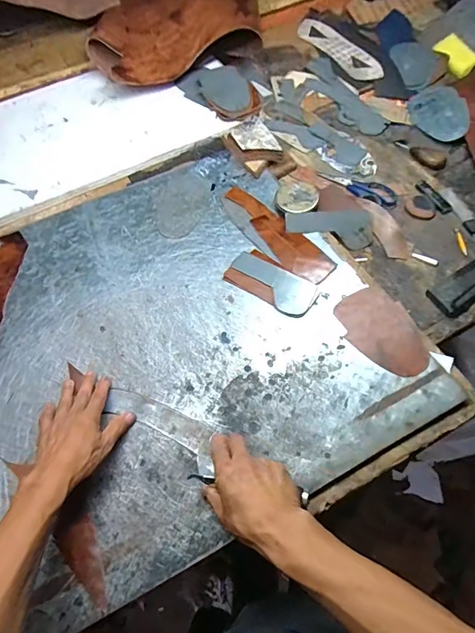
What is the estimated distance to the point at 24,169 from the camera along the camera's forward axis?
83.1 centimetres

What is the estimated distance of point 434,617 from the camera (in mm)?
336

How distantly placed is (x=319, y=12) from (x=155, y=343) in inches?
39.03

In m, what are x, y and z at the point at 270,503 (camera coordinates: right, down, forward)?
(0.034, 0.191, 0.435)

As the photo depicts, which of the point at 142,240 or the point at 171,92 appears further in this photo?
the point at 171,92

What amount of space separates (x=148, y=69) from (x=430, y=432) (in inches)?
34.03

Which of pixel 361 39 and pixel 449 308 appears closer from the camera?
pixel 449 308

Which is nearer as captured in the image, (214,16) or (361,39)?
(214,16)

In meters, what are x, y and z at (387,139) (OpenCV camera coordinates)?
(0.311, -0.366, 0.885)

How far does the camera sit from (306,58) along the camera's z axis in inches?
40.16

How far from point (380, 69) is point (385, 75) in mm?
32

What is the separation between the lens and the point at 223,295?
0.68m

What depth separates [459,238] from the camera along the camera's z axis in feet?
2.44

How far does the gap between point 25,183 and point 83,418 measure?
1.664 feet

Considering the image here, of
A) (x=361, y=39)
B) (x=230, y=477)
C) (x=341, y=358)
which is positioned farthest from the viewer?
(x=361, y=39)

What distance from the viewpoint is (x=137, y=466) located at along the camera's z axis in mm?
554

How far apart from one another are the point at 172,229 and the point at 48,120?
398mm

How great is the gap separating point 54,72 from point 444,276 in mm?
902

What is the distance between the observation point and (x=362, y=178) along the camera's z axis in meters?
0.83

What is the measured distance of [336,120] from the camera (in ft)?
3.00

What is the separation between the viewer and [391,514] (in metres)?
1.29

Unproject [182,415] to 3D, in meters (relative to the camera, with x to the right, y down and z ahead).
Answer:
(-0.076, 0.135, 0.585)

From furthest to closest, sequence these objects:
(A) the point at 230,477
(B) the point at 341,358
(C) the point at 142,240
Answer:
(C) the point at 142,240 → (B) the point at 341,358 → (A) the point at 230,477
